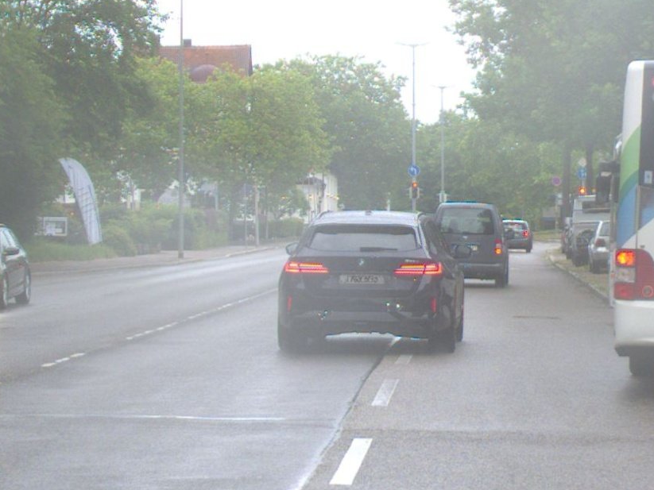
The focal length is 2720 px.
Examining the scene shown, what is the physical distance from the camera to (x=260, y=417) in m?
19.7

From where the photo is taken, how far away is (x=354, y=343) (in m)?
28.0

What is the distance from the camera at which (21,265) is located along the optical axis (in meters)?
46.7

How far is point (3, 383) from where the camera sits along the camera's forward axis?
23004mm

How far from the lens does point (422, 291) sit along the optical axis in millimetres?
28103

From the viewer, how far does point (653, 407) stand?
2102cm

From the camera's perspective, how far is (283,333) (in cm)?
2818

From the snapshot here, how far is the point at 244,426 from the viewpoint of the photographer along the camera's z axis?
18756 mm
